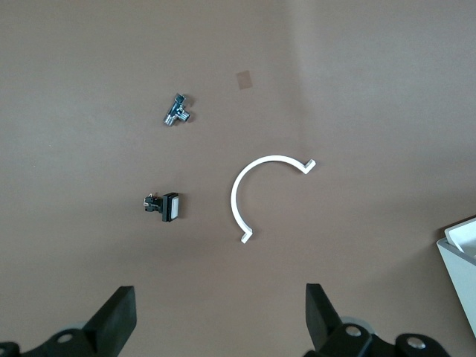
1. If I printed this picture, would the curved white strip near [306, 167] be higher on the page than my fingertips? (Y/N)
Y
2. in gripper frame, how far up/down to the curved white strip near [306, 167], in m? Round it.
0.06 metres up
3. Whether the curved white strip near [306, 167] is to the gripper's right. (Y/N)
Y
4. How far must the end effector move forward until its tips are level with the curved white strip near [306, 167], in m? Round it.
0.36 metres
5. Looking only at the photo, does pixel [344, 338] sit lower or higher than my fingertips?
lower
